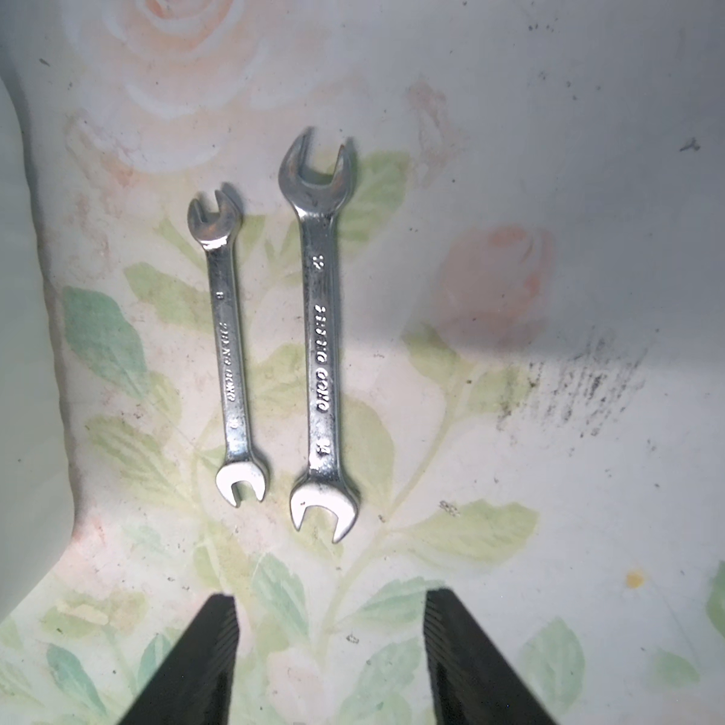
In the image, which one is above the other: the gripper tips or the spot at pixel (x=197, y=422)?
the spot at pixel (x=197, y=422)

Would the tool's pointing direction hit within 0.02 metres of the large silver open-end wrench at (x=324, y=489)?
no

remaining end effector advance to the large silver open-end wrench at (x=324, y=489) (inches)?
3 inches

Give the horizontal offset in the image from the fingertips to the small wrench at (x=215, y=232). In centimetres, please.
left 4 centimetres

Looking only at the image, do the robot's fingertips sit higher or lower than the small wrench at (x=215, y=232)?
lower

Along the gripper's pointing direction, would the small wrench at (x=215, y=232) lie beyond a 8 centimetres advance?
yes

